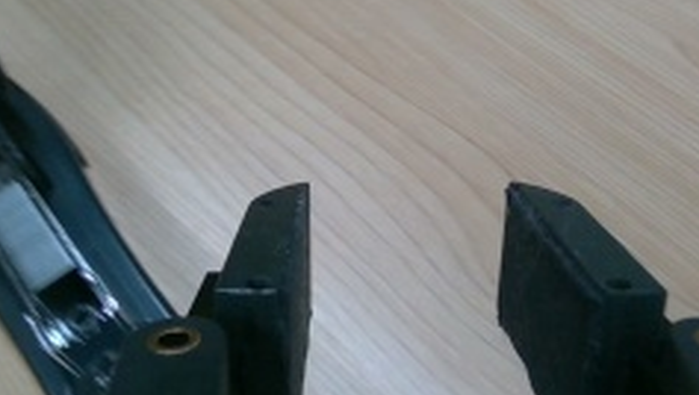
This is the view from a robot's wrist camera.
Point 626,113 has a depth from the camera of 9.3 inches.
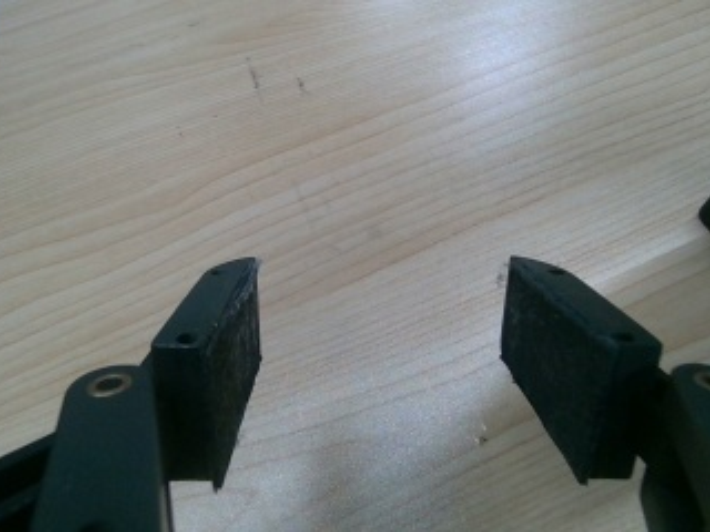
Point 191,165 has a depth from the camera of 8.5 inches.
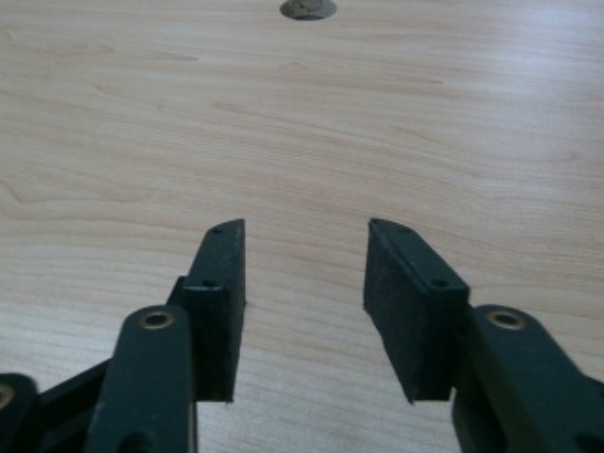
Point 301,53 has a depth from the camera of 12.2 inches.
